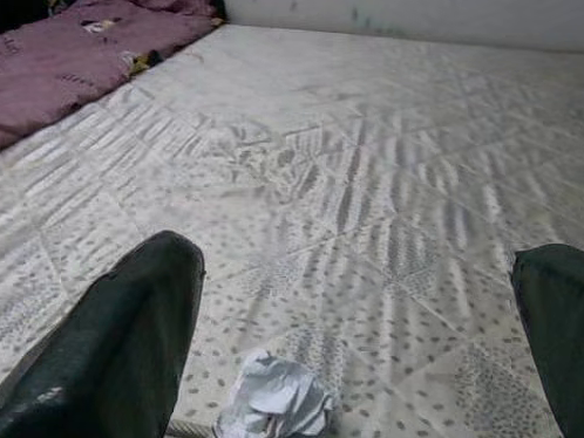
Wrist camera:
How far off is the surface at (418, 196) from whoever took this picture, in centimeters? It's 65.0 centimeters away.
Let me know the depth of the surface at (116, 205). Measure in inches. The camera is 24.9 inches from the surface at (116, 205).
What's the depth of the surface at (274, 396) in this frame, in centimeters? Somewhere near 34.8 centimeters.
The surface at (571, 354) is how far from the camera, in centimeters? Roughly 7.7 centimeters.
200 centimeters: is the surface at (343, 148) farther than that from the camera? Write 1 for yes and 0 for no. 0
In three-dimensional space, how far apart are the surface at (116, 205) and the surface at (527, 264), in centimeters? About 60.3 centimeters apart.
